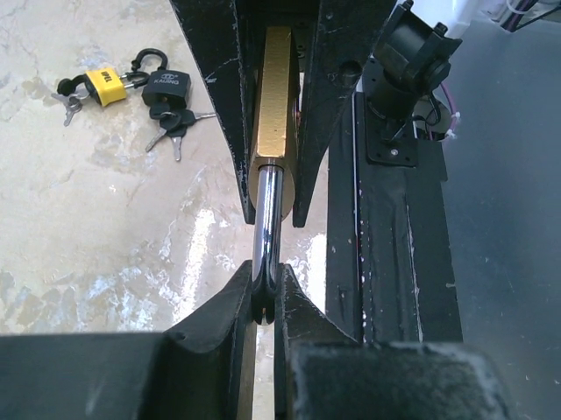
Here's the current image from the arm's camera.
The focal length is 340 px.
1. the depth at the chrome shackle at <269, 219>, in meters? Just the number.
0.115
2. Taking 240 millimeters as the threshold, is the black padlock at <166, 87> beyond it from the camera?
Yes
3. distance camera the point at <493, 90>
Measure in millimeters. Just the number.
553
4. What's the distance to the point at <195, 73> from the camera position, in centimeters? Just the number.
49.6
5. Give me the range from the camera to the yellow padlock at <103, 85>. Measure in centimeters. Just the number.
42.9
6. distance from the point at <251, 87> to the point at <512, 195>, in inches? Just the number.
18.4
